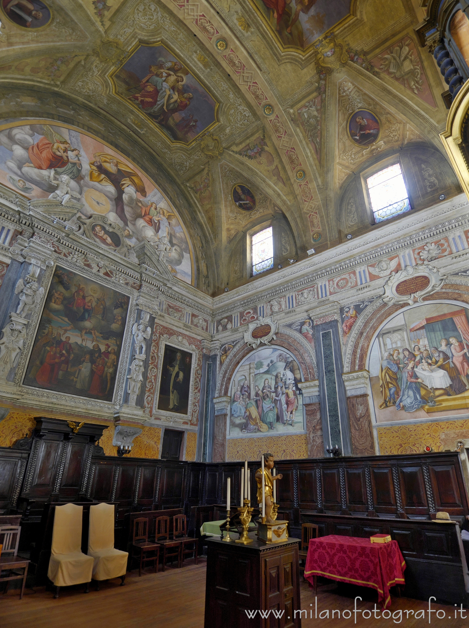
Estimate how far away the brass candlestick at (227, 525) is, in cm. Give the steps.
Edge pixels: (227, 510), (230, 541)
Actual size ≈ 38.2 cm
Size in pixels = √((230 − 227)² + (541 − 510)²) = 31 px
Focal length ≈ 370 px
Distance from the camera = focal length × actual size ÷ size in pixels = 370 × 38.2 ÷ 31 = 455.9 cm
